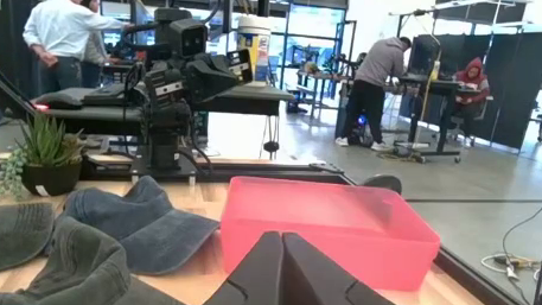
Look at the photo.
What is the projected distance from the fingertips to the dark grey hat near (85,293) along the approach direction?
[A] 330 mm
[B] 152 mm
B
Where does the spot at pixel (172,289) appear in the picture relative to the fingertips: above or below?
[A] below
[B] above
A
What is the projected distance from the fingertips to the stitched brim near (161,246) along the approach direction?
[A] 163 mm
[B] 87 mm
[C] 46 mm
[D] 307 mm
D
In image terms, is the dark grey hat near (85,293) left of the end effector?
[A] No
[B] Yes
B
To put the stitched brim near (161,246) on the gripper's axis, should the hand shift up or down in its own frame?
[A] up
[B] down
B
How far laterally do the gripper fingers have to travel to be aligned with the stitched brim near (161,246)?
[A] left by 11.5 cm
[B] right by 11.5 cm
A
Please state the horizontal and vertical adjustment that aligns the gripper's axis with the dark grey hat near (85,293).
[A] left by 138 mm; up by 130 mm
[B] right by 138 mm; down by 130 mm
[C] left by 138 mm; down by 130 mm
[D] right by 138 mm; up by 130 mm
C
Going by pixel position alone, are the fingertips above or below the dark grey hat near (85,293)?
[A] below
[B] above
B
